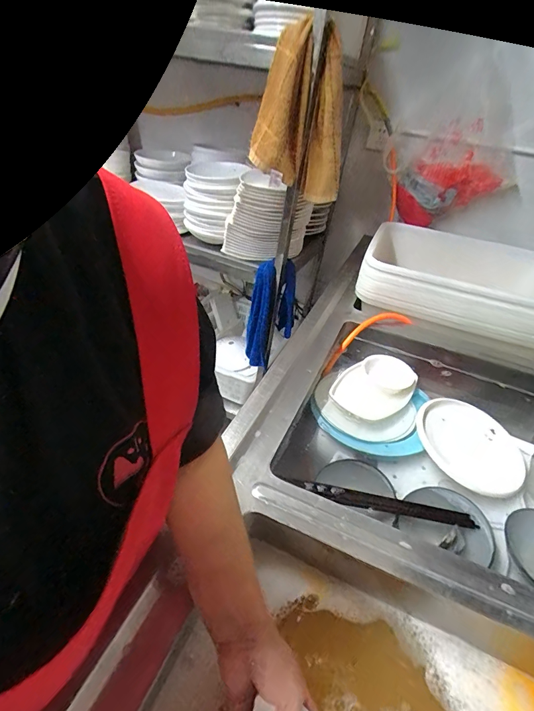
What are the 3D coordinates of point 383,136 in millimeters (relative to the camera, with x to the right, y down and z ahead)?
(398, -750, 1263)

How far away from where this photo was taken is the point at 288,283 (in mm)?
1208

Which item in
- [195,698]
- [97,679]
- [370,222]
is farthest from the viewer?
[370,222]

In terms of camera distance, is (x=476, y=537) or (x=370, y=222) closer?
(x=476, y=537)

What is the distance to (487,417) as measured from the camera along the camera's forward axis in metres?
0.731

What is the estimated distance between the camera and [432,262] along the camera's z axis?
1.215m

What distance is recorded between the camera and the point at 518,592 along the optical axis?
0.451 m

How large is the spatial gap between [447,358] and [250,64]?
84.2 centimetres

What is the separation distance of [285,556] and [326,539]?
8.8 centimetres

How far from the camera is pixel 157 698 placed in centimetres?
41.0

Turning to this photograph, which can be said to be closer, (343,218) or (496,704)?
(496,704)

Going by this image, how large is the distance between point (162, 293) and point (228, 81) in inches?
36.91

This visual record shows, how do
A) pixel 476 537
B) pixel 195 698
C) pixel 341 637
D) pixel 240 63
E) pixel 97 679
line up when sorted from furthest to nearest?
pixel 240 63 → pixel 476 537 → pixel 341 637 → pixel 195 698 → pixel 97 679

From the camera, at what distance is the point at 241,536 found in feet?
1.327

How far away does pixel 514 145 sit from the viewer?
118.3 centimetres

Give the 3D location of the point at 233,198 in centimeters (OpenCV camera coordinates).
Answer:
(-9.7, -45.5, 106.7)

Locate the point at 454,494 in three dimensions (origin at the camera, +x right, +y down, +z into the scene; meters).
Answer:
(0.301, 0.224, 0.592)

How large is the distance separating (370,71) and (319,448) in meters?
1.202

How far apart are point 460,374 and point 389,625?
0.580m

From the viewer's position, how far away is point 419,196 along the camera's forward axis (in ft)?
4.121

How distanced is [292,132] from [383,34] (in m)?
0.510

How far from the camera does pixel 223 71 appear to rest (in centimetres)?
93.0

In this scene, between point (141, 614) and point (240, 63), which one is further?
point (240, 63)
